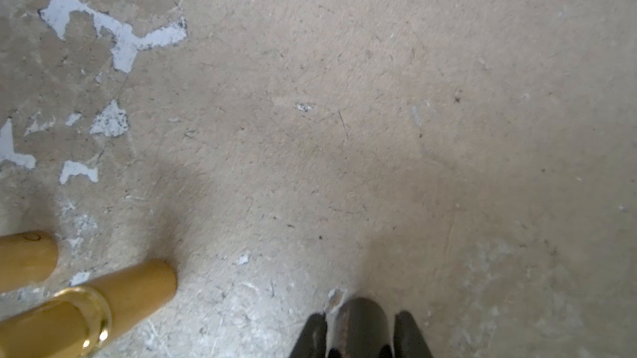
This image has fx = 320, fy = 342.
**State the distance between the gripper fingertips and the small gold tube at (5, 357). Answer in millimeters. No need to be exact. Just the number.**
82

